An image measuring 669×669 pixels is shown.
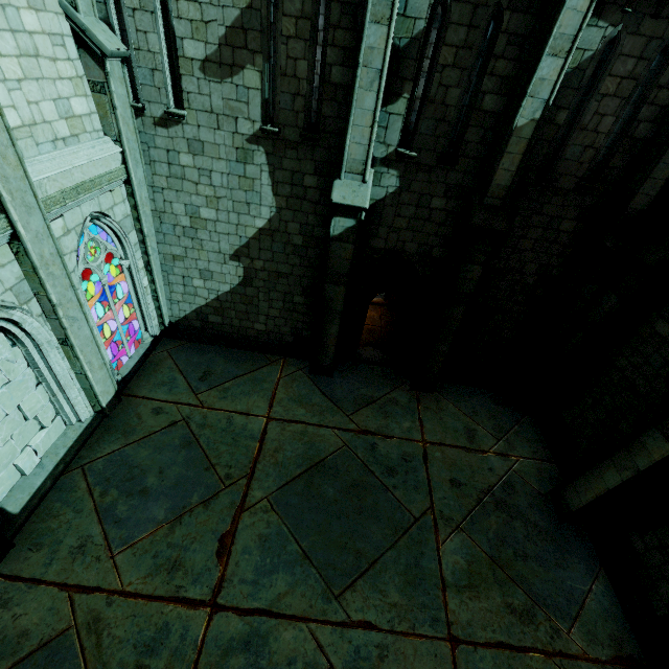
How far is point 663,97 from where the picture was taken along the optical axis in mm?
6547

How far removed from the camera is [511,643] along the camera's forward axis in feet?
19.9

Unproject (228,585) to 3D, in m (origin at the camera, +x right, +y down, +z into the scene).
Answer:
(-1.94, 4.59, 6.11)

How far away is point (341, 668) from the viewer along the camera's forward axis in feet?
18.0

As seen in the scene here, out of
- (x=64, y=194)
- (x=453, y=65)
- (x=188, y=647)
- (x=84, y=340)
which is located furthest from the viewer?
(x=84, y=340)

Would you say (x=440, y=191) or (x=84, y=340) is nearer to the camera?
(x=84, y=340)

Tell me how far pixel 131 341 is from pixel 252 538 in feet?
21.8

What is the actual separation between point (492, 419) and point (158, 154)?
450 inches

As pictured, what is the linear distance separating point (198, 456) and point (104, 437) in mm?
2284

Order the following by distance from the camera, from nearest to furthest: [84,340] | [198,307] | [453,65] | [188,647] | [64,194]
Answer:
[188,647]
[64,194]
[453,65]
[84,340]
[198,307]

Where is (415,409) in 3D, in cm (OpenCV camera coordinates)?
(240, 222, 993)

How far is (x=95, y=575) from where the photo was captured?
235 inches

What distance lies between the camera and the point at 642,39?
6.06 meters

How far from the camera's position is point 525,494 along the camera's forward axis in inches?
327

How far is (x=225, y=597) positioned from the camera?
19.6ft

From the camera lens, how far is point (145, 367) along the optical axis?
382 inches

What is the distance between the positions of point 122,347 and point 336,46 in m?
9.14

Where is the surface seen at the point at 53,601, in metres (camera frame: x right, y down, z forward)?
(-4.72, 4.49, 5.63)

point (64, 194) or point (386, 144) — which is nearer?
point (64, 194)

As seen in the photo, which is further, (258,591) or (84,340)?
(84,340)

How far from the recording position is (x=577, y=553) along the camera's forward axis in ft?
24.3

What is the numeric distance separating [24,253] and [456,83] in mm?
8485

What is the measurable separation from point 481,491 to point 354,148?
27.9 ft
